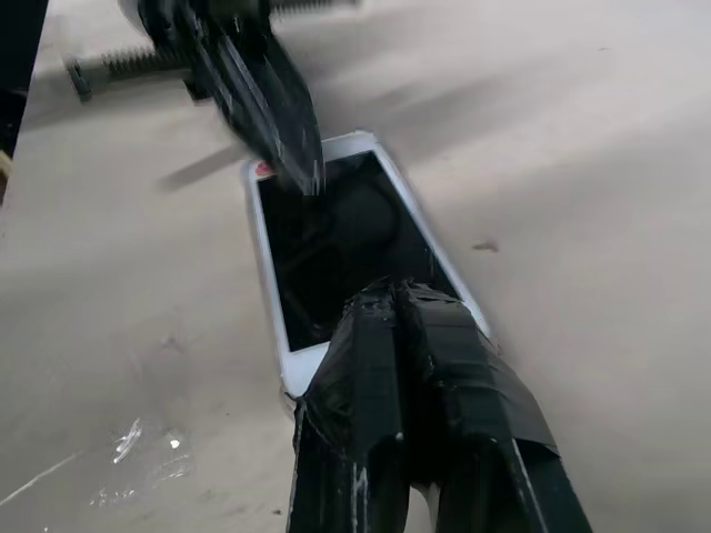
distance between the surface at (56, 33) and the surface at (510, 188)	302 mm
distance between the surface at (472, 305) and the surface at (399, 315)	55 mm
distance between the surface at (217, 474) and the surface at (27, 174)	172 mm
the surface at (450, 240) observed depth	143 mm
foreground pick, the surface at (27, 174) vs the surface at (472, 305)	the surface at (472, 305)
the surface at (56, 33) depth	280 mm
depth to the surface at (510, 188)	153 mm
